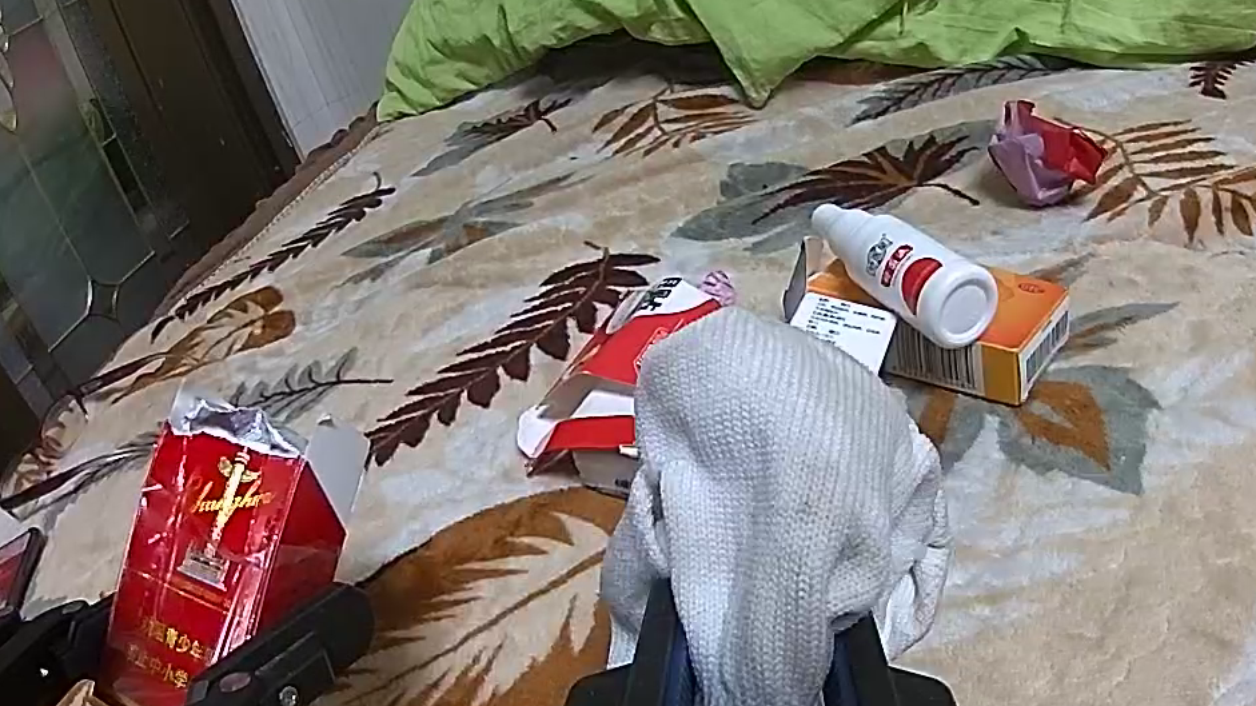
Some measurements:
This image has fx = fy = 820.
Query: If motion from the crumpled red wrapper's position to the white knit glove's position continued one more equal step, would it end up to the right or left of the white knit glove?
Result: left
Query: Which way should the wrist camera pan, right or left, to push the crumpled red wrapper out of the image soonest?
Result: left
Query: Stretching a string straight from the camera to each, which of the crumpled red wrapper or the white knit glove needs more string?
Result: the crumpled red wrapper
Query: Turn the image upside down: which of the white bottle at (905, 271) or the white knit glove would now appear lower?
Result: the white bottle
Query: Suppose the crumpled red wrapper were placed in the white knit glove's spot. Would it appear smaller in the camera image than it does now?
Result: no
